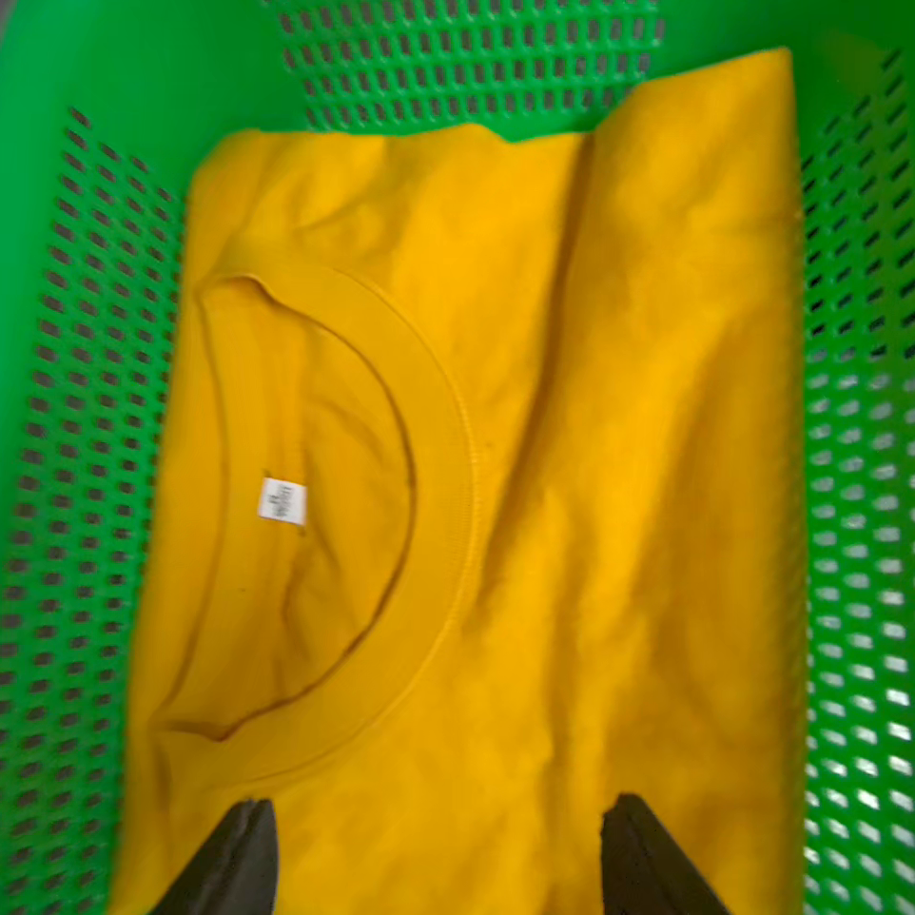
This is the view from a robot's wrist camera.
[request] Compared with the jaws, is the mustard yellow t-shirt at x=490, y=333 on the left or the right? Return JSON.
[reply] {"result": "right"}
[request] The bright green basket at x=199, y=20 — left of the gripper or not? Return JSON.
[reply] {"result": true}
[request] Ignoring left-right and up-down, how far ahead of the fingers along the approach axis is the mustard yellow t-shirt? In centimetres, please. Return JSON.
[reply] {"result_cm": 16.7}
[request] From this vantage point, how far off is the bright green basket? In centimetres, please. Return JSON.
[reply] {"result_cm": 22.3}
